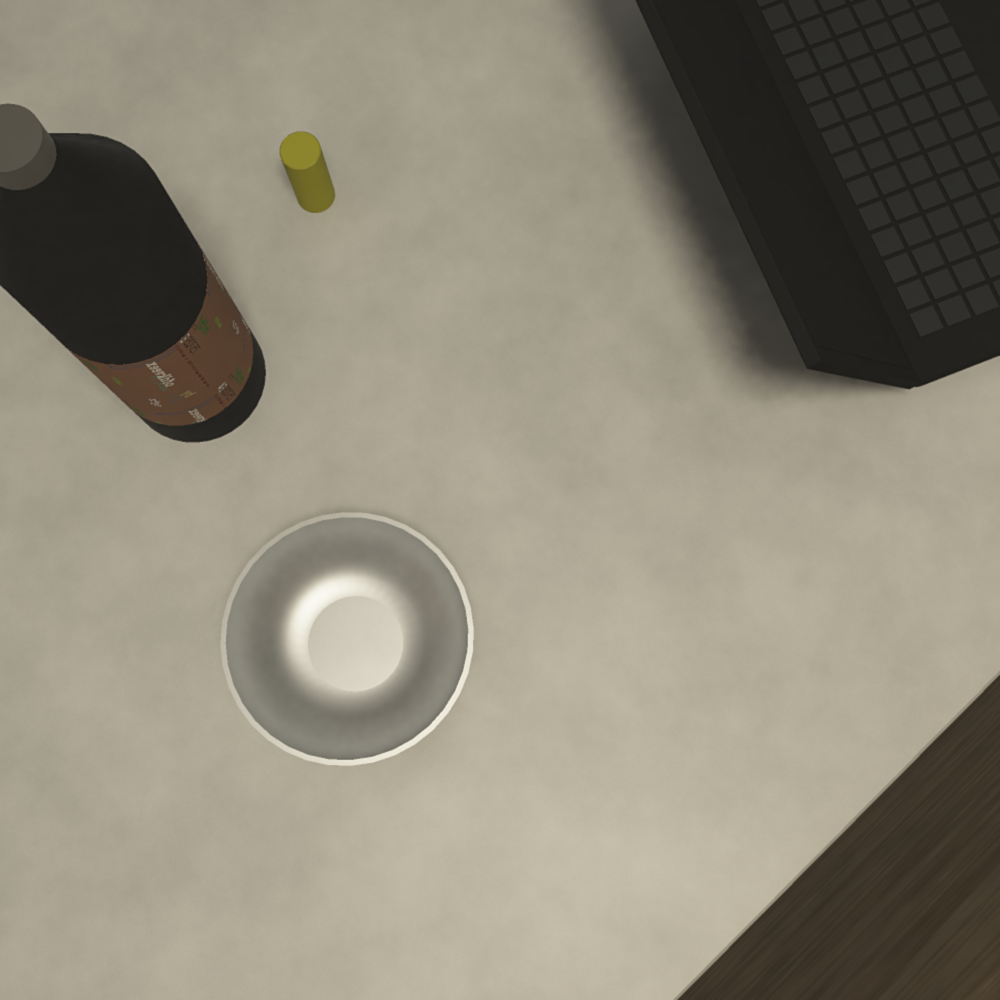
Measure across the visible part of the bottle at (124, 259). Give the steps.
Physical size ≈ 8.7 cm
Edges: (53, 335), (175, 206)
Size in pixels = √((175 − 53)² + (335 − 206)²) = 178 px
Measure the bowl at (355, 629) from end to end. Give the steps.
Physical size ≈ 14.5 cm
Edges: (257, 728), (437, 548)
Size in pixels = √((437 − 257)² + (728 − 548)²) = 255 px
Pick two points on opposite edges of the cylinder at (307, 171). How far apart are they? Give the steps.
Physical size ≈ 2.4 cm
Edges: (289, 178), (326, 165)
Size in pixels = √((326 − 289)² + (178 − 165)²) = 39 px
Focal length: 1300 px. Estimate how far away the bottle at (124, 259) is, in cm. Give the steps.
Distance from the camera = focal length × physical size / size in pixels = 1300 × 8.7 / 178 = 63.5 cm
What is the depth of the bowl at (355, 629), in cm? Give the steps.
Distance from the camera = focal length × physical size / size in pixels = 1300 × 14.5 / 255 = 73.9 cm
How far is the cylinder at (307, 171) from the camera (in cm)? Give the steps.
Distance from the camera = focal length × physical size / size in pixels = 1300 × 2.4 / 39 = 80.0 cm
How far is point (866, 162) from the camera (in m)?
0.833
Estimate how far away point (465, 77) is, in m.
0.864
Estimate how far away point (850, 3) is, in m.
0.857
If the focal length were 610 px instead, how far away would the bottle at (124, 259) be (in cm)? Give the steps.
Distance from the camera = focal length × physical size / size in pixels = 610 × 8.7 / 178 = 29.8 cm
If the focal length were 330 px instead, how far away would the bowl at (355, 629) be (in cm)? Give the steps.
Distance from the camera = focal length × physical size / size in pixels = 330 × 14.5 / 255 = 18.8 cm
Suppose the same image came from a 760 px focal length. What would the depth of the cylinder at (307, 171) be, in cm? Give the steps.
Distance from the camera = focal length × physical size / size in pixels = 760 × 2.4 / 39 = 46.8 cm
